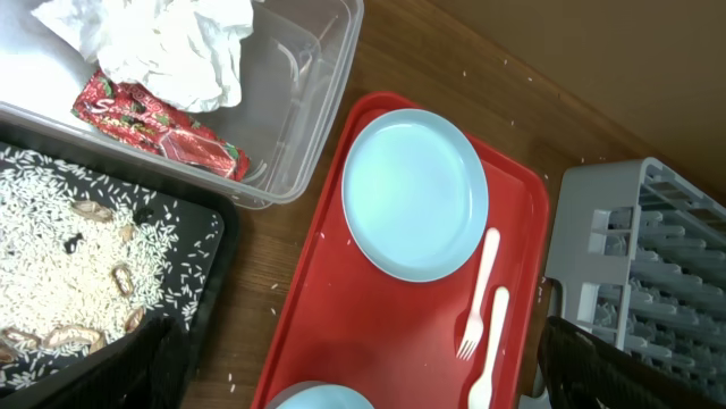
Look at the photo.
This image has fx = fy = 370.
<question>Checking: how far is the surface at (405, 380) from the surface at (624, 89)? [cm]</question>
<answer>Around 49 centimeters</answer>
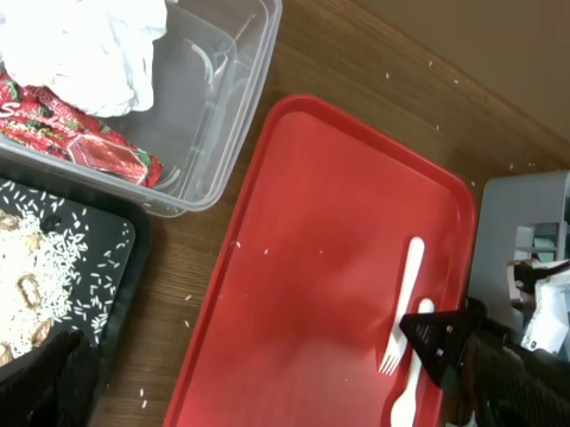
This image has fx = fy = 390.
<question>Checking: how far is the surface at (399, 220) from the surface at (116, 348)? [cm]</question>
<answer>Around 32 centimeters</answer>
